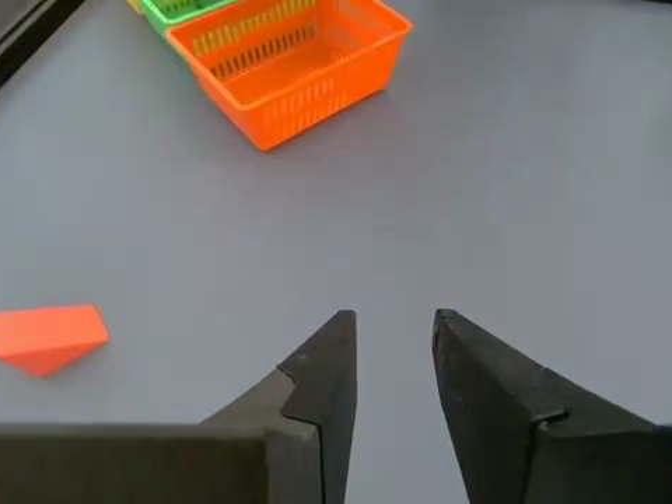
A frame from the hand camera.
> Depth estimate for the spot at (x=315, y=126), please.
The estimated depth of the spot at (x=315, y=126) from the camera is 14.1 inches.
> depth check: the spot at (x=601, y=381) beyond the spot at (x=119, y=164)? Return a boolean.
false
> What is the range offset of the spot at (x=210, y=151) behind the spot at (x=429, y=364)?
Along the optical axis, the spot at (x=210, y=151) is offset behind the spot at (x=429, y=364) by 3.6 inches.
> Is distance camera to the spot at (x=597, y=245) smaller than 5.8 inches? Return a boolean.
false
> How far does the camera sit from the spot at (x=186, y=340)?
From the viewpoint of this photo, the spot at (x=186, y=340) is 10.6 inches away.
